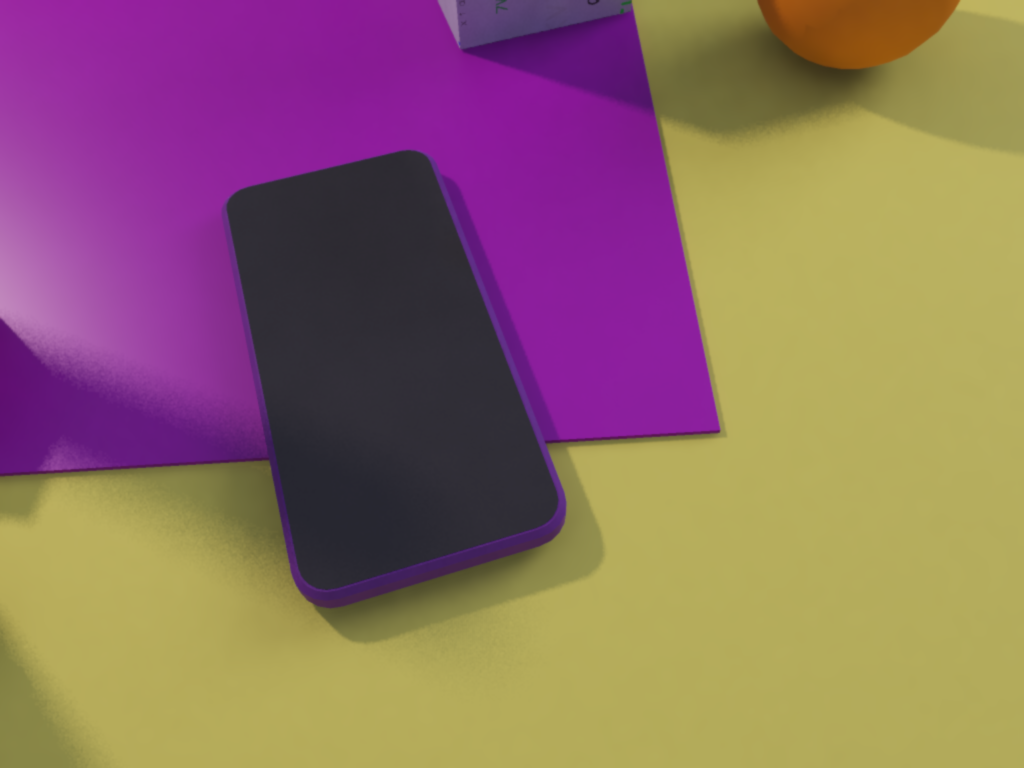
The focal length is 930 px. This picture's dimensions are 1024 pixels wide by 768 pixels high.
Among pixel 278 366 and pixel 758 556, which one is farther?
pixel 278 366

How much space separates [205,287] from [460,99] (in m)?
0.110

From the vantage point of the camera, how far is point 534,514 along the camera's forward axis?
22.5cm

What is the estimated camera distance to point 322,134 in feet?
1.028

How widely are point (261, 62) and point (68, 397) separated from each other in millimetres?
146

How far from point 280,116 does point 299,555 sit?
0.548ft

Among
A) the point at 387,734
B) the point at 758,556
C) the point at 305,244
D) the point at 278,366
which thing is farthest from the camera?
the point at 305,244

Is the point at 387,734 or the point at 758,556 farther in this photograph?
the point at 758,556

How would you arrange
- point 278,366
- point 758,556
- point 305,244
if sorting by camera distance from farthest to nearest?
point 305,244, point 278,366, point 758,556

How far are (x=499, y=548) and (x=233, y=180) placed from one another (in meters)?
0.159

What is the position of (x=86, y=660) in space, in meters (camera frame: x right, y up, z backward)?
(-0.099, -0.065, -0.218)

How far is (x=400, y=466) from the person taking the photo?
23.3 centimetres

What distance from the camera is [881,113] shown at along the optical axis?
1.031 feet

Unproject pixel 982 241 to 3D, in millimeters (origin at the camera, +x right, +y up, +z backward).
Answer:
(142, 43, -282)

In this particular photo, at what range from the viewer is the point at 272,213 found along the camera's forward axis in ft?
0.927

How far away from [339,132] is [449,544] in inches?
6.28

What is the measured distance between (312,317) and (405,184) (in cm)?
5.6

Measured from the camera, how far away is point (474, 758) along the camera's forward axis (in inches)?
8.02

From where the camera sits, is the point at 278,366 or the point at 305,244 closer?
the point at 278,366

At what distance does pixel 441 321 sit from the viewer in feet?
0.846

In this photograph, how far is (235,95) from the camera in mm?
326

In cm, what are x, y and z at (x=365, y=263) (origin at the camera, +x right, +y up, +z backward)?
(-4.2, 3.5, -27.0)

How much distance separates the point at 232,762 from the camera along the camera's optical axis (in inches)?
8.06
